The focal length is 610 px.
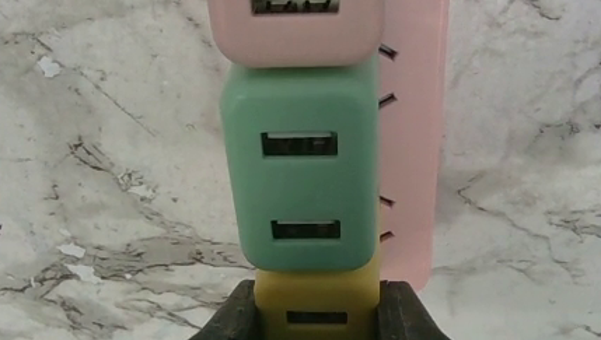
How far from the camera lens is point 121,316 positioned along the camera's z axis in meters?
0.230

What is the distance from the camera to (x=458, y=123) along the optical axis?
17.8 cm

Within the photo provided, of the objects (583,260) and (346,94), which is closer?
(346,94)

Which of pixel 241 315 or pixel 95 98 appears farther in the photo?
pixel 95 98

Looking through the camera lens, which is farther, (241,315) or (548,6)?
(548,6)

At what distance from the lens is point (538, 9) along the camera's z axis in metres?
0.159

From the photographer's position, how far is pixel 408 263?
0.174m

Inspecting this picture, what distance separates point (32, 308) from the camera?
230mm

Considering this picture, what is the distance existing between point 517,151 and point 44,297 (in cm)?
17.4

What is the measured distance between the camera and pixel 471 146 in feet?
0.597

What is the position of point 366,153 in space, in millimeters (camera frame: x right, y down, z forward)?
(11, -3, 99)

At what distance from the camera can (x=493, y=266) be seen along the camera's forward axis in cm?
20.7

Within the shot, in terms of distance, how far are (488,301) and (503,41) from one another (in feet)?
0.327

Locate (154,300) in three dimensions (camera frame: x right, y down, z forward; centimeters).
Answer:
(-5.3, 4.8, 22.4)

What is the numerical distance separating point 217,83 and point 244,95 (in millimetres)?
83

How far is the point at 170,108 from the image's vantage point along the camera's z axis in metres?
0.181

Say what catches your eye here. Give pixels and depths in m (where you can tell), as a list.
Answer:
- green plug (301,186): 0.103 m
- pink power strip (416,87)
- yellow plug (320,336): 0.125 m

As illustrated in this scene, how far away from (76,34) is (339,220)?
103 millimetres
